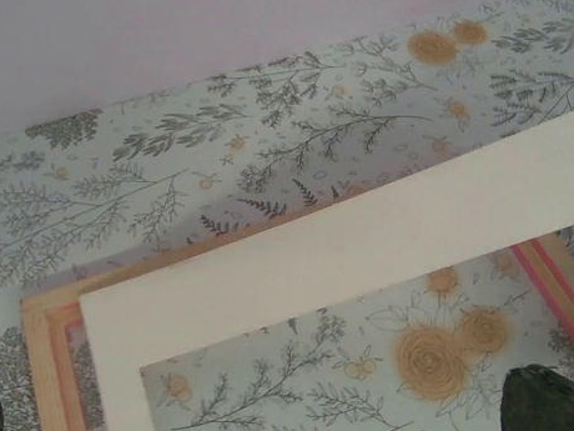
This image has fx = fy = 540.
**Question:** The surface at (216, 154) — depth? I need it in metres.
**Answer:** Looks like 0.399 metres.

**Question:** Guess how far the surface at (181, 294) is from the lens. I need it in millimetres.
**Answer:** Around 287 millimetres.

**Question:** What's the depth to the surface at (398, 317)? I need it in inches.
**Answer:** Close to 13.8 inches.

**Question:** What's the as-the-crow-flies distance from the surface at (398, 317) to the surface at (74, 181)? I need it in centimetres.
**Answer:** It comes to 24.2 centimetres.

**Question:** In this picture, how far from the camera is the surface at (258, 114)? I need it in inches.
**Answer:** 16.5 inches.

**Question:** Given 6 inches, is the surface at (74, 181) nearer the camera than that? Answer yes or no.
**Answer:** no

